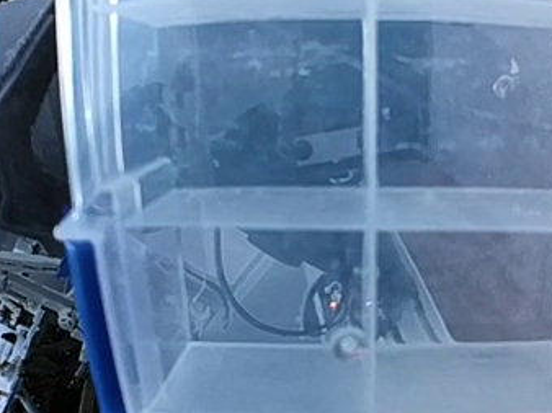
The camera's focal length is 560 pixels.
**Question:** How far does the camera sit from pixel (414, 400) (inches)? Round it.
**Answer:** 3

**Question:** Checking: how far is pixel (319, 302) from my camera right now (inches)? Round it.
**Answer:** 3

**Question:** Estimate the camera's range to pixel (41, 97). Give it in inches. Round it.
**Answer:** 3

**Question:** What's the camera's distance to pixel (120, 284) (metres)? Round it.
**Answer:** 0.06

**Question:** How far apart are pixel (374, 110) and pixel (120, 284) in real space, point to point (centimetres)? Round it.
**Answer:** 4

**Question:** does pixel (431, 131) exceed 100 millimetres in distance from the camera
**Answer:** No

